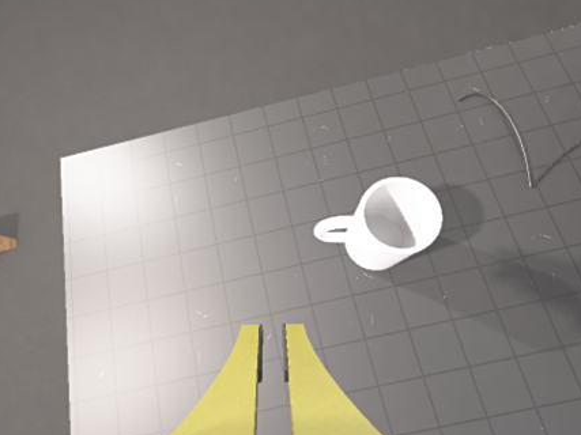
the point at 497,316 further from lens than the point at 91,83
Answer yes or no.
no
Let me know how far beyond the point at 67,197 the point at 72,74 sits along the viewing direction.
111.2 cm
Which one's nearer, the point at 104,377 or the point at 7,87?
the point at 104,377
Next, the distance between the mug @ 389,222 and the point at 91,83.
166.7 cm
Checking: how far is the mug @ 389,222 from my camera right now?
38.7 cm
How far is the point at 383,307 from where the picture was taken?
36.5 cm
